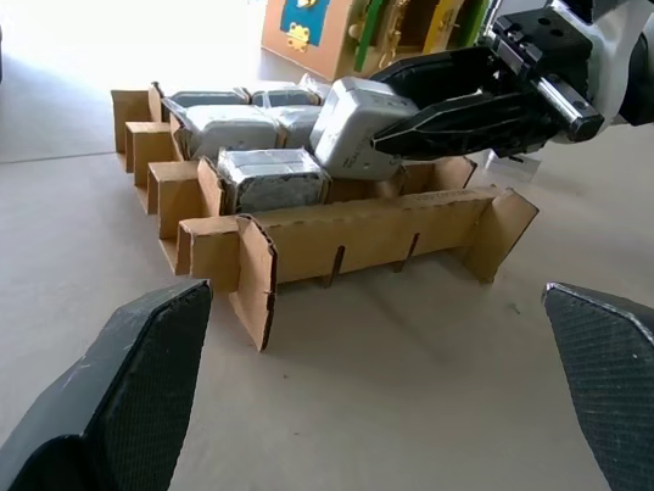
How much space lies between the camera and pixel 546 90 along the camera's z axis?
208 millimetres

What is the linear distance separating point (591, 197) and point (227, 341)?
335mm

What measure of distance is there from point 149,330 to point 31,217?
17.0 centimetres

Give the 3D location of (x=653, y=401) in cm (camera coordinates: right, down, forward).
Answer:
(4.7, 2.2, 6.7)

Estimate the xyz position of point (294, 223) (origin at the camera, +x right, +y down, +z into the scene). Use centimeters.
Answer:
(-1.3, -0.9, 19.5)

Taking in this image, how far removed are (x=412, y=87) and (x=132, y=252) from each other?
147mm

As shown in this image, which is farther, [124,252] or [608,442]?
[124,252]

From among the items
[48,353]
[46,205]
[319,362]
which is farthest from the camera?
[46,205]

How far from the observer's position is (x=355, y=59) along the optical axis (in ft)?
1.591

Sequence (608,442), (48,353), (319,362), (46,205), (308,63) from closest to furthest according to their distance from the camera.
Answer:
1. (608,442)
2. (48,353)
3. (319,362)
4. (46,205)
5. (308,63)

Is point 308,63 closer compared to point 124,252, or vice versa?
point 124,252

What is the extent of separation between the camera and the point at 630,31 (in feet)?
0.650

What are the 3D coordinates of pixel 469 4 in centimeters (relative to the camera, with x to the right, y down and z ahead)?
(17.2, -29.1, 58.7)

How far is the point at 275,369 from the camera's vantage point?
176 millimetres

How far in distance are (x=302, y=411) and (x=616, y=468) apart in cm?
10.6

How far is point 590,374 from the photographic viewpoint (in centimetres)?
8.4

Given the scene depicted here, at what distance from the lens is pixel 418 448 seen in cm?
16.2

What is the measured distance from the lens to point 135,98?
0.260m

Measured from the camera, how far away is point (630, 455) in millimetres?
72

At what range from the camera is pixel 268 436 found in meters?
0.153

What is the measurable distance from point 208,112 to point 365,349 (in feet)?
0.429

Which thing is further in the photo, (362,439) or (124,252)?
(124,252)

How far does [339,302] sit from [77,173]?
148 mm
